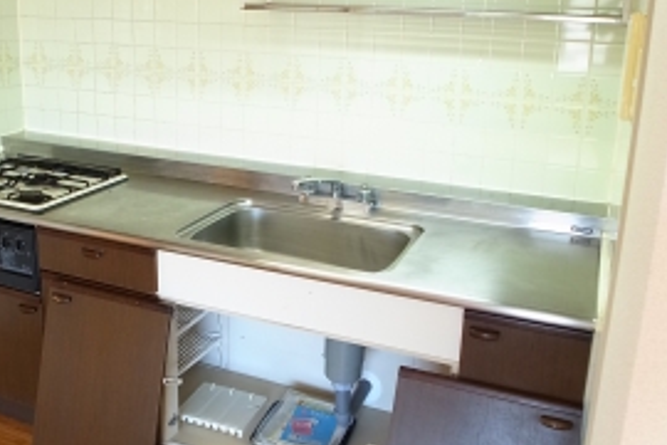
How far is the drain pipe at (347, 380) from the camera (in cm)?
230.9
